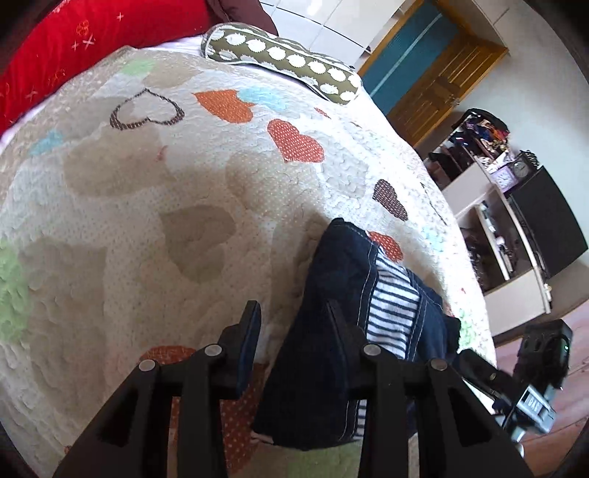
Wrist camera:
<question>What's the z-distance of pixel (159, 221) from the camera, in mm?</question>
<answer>147 mm</answer>
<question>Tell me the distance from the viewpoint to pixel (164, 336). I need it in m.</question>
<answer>0.114 m</answer>
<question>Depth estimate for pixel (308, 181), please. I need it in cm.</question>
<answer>24.4 cm</answer>
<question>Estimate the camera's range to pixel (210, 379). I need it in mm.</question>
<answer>62 mm</answer>
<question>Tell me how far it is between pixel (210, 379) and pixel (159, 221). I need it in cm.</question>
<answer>12.8 cm</answer>
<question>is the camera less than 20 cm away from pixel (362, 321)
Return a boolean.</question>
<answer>True</answer>
